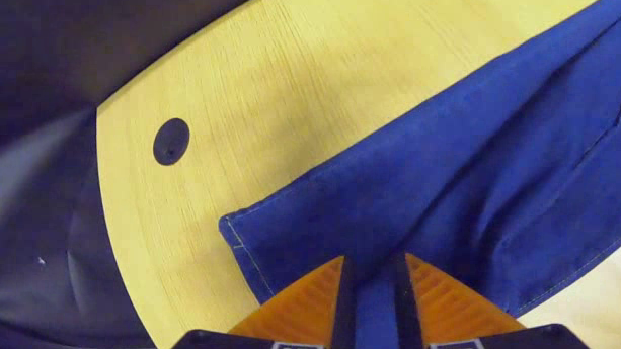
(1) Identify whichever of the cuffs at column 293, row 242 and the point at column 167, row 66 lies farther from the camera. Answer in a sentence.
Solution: From the camera's viewpoint, the farther of the cuffs at column 293, row 242 and the point at column 167, row 66 is the point at column 167, row 66.
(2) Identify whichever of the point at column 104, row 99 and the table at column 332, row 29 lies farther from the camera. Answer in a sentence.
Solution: From the camera's viewpoint, the farther of the point at column 104, row 99 and the table at column 332, row 29 is the point at column 104, row 99.
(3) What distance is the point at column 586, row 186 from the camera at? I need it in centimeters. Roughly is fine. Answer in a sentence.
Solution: The estimated depth of the point at column 586, row 186 from the camera is 17 centimeters.
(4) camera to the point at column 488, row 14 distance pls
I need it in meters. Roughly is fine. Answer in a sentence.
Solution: The depth of the point at column 488, row 14 is 0.22 meters.
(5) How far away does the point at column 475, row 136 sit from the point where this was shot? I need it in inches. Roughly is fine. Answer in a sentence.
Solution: Looking through the camera, the point at column 475, row 136 is about 8 inches away.
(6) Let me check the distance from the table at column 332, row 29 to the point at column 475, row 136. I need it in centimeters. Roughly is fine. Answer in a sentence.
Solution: From the table at column 332, row 29 to the point at column 475, row 136 it is 17 centimeters.
